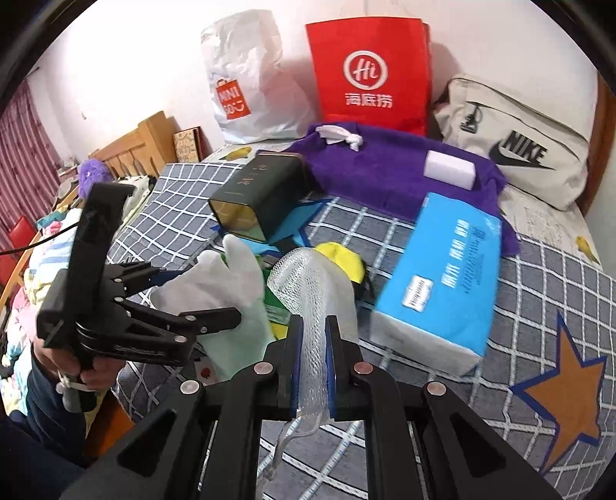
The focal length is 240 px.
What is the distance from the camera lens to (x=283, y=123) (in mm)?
452

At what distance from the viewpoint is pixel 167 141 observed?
2.507ft

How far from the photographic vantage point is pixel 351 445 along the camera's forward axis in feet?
0.454

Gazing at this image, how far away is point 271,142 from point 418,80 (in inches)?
13.87

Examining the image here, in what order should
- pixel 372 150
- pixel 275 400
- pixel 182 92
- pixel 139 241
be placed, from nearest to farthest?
pixel 275 400 → pixel 139 241 → pixel 372 150 → pixel 182 92

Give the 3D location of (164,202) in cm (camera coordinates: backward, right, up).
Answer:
(-40.4, -30.1, 12.0)

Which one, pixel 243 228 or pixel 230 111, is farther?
pixel 230 111

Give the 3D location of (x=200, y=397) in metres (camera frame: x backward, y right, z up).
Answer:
(-0.061, -0.036, -0.043)

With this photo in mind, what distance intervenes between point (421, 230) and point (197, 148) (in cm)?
90.4

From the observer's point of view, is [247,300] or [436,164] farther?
[436,164]

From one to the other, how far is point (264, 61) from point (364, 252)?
0.421 meters

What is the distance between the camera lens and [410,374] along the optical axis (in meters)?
0.165

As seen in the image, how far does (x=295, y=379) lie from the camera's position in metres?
0.078

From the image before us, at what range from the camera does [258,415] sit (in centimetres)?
6.1

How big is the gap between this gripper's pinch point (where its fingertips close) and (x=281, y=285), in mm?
36

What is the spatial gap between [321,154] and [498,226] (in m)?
0.325

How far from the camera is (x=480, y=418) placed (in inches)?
1.85

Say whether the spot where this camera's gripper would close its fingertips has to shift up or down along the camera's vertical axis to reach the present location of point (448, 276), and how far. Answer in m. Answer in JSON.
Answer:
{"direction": "up", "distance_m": 0.026}

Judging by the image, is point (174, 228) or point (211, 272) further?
point (174, 228)

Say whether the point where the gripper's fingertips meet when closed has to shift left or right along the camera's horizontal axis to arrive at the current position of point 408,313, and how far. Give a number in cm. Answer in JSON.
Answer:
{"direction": "right", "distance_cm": 6.2}

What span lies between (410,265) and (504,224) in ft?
0.555

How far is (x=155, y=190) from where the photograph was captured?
472 mm

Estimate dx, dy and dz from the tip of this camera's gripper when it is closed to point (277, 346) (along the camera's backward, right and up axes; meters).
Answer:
(0.034, -0.016, 0.001)

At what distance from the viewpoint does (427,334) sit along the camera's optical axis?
0.136 metres

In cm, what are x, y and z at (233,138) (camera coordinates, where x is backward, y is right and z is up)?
(-53.0, -20.7, 32.0)

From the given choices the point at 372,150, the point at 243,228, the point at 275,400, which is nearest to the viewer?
the point at 275,400
